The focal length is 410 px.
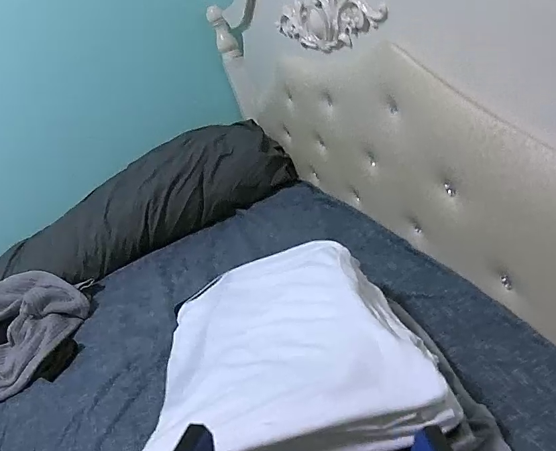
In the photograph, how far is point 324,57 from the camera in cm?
67.8

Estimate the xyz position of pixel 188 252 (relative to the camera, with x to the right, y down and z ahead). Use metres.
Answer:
(-0.216, 0.059, 0.990)

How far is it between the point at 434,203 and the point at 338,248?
17.4 cm

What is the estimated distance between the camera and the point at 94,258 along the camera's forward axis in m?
1.00

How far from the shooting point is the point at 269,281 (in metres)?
0.48

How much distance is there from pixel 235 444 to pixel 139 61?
4.116 feet

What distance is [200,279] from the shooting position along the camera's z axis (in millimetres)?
865

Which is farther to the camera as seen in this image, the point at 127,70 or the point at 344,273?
the point at 127,70

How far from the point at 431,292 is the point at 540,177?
24.8 cm

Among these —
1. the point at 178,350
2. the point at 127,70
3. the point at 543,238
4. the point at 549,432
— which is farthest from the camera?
the point at 127,70

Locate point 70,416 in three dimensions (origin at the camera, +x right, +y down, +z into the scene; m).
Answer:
(-0.376, 0.308, 0.609)

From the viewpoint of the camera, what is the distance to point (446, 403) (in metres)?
0.25

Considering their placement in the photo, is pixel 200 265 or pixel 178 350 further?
pixel 200 265

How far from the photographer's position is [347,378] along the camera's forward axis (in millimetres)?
269

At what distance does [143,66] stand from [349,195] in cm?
83.2

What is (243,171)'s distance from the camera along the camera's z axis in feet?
3.31

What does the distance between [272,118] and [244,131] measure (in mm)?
94

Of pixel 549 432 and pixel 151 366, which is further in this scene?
pixel 151 366

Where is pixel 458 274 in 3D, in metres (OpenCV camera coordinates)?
(0.256, 0.061, 0.550)

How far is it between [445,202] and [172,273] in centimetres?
64.0

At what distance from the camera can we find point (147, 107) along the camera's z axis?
4.166 ft

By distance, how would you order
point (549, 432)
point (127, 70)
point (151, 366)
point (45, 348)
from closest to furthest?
1. point (549, 432)
2. point (151, 366)
3. point (45, 348)
4. point (127, 70)

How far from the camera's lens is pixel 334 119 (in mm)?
731
